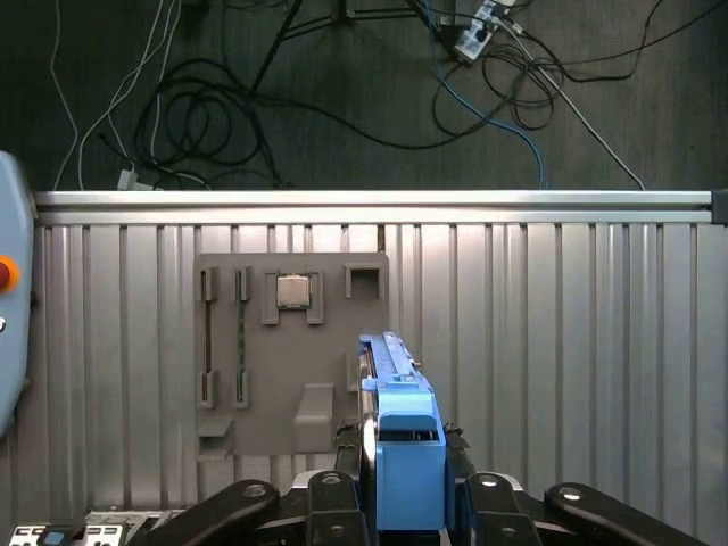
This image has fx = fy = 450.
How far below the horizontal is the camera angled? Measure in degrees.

87 degrees.

